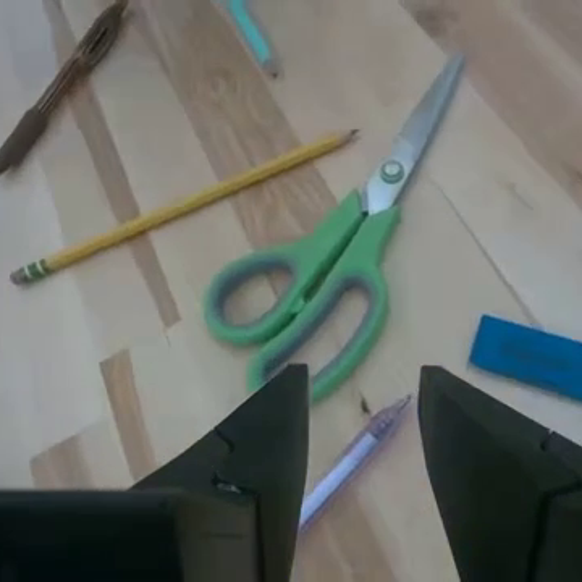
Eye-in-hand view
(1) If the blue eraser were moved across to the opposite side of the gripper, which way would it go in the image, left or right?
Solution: left
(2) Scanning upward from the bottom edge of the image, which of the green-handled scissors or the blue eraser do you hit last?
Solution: the green-handled scissors
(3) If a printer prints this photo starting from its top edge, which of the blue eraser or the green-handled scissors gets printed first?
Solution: the green-handled scissors
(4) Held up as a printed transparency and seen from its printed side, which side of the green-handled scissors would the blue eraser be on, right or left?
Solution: right
